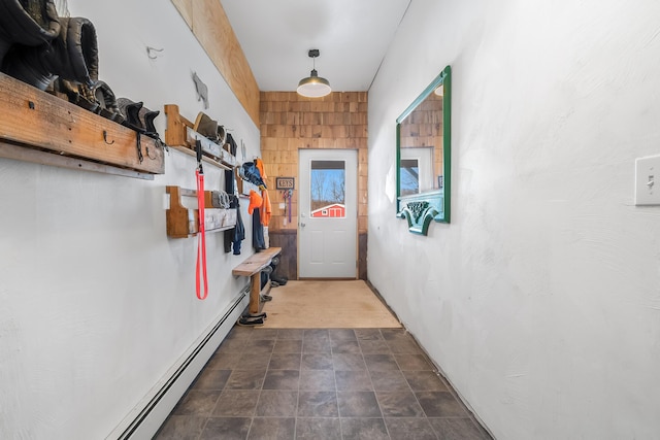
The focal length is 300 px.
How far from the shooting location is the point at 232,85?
2.96m

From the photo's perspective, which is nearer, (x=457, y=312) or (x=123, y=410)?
(x=123, y=410)

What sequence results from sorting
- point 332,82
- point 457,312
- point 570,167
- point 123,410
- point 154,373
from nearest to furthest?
1. point 570,167
2. point 123,410
3. point 154,373
4. point 457,312
5. point 332,82

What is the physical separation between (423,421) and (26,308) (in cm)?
172

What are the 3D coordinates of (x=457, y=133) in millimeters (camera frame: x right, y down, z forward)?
(757, -515, 1756)

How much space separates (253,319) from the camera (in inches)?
112

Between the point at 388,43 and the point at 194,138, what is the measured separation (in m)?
2.52

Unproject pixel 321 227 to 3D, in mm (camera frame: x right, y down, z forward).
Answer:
(-138, 114, 4645)

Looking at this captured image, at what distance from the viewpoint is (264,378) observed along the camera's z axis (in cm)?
193

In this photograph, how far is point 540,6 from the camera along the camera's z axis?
43.7 inches

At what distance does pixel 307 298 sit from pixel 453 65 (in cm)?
288

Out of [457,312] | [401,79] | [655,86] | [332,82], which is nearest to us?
[655,86]

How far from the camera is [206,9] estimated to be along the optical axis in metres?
2.25

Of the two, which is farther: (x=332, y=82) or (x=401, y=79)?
(x=332, y=82)

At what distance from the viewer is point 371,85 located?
4.26 m

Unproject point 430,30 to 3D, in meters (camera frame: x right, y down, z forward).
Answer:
(0.74, -1.39, 2.16)

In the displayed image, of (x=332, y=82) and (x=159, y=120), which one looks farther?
(x=332, y=82)

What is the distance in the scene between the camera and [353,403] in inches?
66.3

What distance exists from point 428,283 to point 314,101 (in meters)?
3.40

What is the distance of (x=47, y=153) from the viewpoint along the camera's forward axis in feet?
2.84

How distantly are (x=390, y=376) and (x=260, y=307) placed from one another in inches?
68.1

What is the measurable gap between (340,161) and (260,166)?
1.43 meters

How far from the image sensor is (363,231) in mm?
4613
